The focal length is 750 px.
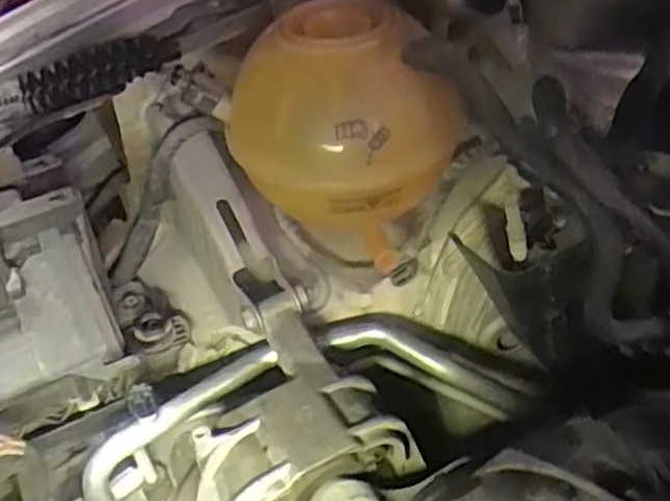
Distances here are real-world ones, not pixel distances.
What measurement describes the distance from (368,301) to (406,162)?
15.4 cm

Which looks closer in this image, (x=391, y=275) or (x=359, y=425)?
(x=359, y=425)

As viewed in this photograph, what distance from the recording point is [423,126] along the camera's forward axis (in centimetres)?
46.4

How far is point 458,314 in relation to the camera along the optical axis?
593 millimetres

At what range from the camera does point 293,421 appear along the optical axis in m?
0.48

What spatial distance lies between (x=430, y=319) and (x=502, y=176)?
0.420 feet

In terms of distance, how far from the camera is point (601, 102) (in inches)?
18.53

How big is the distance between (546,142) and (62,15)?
39.5 cm

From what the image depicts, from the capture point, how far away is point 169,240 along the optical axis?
24.53 inches

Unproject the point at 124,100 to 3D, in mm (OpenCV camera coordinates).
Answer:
(-147, -105, 526)

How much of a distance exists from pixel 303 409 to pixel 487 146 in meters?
0.22

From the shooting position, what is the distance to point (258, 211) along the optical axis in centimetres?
63.2

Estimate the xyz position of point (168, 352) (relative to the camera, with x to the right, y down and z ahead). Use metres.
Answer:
(-0.125, 0.076, 0.565)

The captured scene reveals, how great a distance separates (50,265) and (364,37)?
259 mm

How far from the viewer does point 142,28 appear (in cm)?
60.0

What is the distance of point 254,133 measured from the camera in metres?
0.50

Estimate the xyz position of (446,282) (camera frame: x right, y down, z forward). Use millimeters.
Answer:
(87, 25, 586)

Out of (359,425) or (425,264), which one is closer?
(359,425)

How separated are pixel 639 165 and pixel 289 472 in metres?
0.30

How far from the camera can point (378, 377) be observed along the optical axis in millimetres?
585
